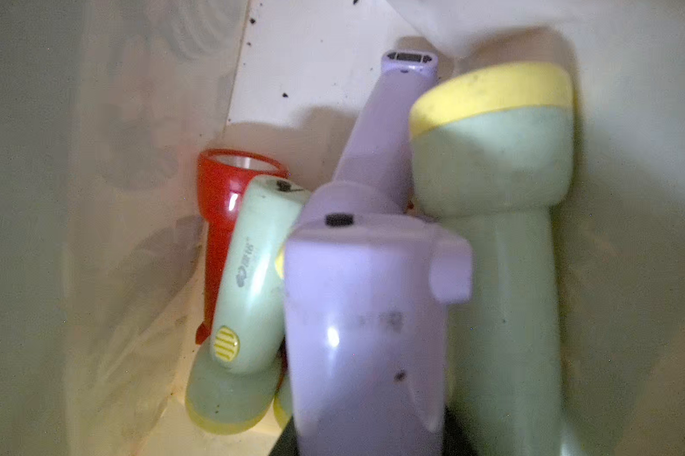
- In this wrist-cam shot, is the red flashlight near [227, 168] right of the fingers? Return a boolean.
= False
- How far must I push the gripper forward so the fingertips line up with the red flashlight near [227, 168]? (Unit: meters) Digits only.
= 0.082
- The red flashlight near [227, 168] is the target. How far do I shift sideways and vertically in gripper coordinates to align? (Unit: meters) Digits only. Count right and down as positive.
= [-0.071, -0.058]
